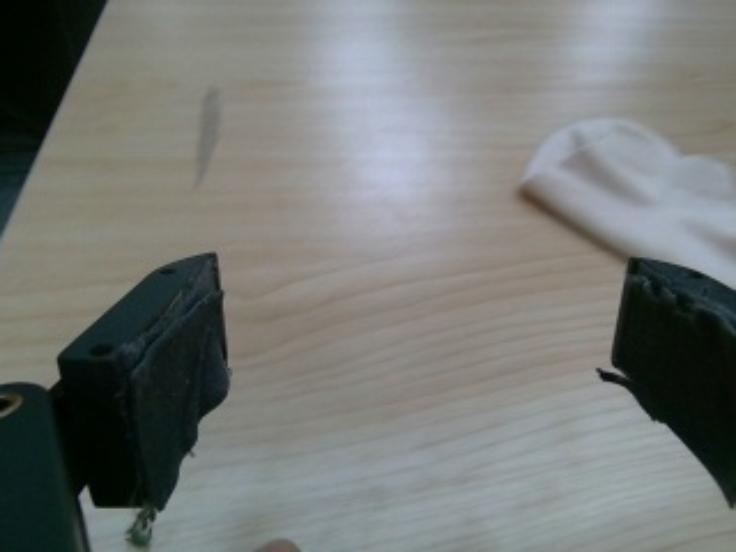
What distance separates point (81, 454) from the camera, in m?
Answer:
roughly 0.07 m
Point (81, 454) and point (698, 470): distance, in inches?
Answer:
roughly 6 in
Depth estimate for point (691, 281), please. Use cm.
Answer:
roughly 8 cm
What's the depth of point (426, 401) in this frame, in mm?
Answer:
roughly 152 mm
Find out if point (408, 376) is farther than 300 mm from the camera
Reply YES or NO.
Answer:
NO
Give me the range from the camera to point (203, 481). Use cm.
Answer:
roughly 13 cm
